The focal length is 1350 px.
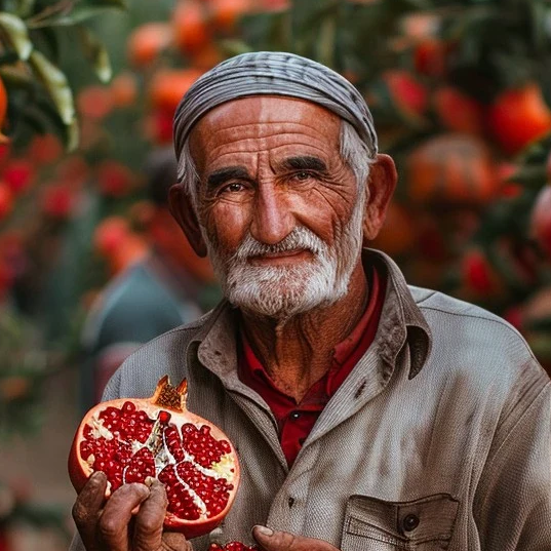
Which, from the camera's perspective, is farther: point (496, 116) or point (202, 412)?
point (496, 116)

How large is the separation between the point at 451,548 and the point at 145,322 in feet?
7.12

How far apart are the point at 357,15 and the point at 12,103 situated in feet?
5.81

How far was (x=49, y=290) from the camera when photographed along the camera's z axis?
31.4 feet

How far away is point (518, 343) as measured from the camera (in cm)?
213

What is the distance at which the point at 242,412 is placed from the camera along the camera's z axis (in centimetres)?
211

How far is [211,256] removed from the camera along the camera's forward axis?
2.21 m

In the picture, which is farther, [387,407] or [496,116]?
[496,116]

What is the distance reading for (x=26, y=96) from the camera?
2.95 m

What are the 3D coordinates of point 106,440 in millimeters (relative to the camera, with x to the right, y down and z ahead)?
(-252, 246, 2001)

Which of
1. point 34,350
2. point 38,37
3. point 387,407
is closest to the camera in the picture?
point 387,407

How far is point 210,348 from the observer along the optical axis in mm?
2146

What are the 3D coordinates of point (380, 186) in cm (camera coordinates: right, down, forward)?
(18, -15, 230)

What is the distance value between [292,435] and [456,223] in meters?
2.43

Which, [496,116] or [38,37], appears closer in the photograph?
[38,37]

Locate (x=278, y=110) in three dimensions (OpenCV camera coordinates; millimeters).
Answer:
(5, -255, 2108)

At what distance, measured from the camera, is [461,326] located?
2.15 metres

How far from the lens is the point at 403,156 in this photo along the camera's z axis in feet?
14.7

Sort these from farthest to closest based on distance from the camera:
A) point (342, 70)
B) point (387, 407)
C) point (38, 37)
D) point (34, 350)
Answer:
1. point (34, 350)
2. point (342, 70)
3. point (38, 37)
4. point (387, 407)

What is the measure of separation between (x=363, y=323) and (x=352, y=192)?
0.21 metres

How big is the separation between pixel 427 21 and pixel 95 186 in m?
3.92

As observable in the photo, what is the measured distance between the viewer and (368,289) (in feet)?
7.38

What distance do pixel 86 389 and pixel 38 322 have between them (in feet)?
20.4
